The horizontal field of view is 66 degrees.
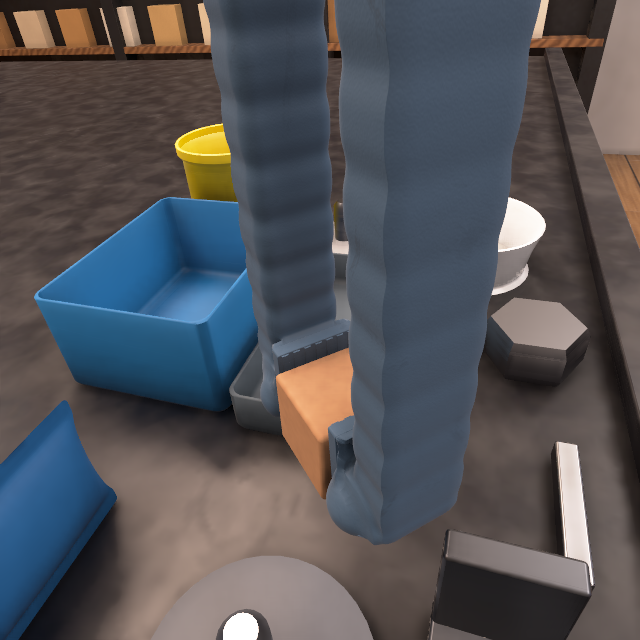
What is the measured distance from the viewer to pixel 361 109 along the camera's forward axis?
0.302ft

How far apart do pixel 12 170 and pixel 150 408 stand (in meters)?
0.687

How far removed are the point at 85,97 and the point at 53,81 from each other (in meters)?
0.314

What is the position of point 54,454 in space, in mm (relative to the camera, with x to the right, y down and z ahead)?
(-134, 68, 250)

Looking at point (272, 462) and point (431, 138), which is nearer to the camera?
point (431, 138)

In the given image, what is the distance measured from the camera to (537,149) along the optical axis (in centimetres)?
76.7

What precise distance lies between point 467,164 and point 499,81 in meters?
0.016

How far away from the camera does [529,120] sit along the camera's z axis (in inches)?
34.94

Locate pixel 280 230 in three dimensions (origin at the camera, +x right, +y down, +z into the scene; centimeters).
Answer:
(-1.4, -3.3, 18.1)

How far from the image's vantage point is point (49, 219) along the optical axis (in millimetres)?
665

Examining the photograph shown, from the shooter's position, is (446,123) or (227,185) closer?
(446,123)

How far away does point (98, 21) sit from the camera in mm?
3063

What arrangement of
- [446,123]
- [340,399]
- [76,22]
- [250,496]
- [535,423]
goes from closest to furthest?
[446,123], [340,399], [250,496], [535,423], [76,22]

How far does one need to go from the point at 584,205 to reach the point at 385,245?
21.82 inches

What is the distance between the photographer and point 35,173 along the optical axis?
818mm

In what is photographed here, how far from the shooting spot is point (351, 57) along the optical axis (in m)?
0.091

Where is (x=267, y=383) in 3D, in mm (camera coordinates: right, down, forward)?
(-24, 29, 223)

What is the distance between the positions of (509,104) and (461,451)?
106mm

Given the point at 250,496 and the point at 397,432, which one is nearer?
the point at 397,432

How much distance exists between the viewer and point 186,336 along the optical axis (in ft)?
1.054

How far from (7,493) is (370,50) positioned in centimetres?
24.5

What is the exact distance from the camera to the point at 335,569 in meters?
0.268

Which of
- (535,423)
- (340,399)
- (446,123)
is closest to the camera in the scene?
(446,123)
